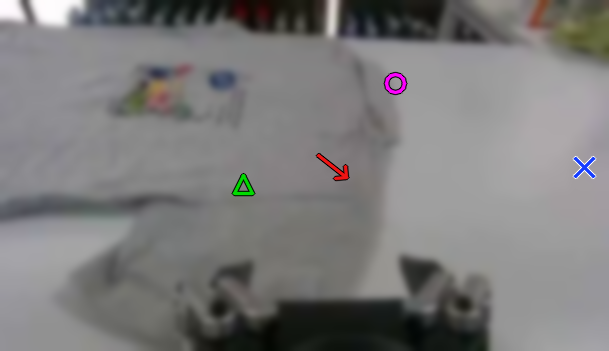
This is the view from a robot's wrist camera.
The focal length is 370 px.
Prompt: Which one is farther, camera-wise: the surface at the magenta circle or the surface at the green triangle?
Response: the surface at the magenta circle

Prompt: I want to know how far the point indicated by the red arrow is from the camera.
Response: 35.1 cm from the camera.

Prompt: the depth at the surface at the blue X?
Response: About 38.2 cm.

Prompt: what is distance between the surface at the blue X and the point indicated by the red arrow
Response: That's roughly 26.1 cm.

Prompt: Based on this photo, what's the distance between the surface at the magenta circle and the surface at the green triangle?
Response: approx 28.8 cm

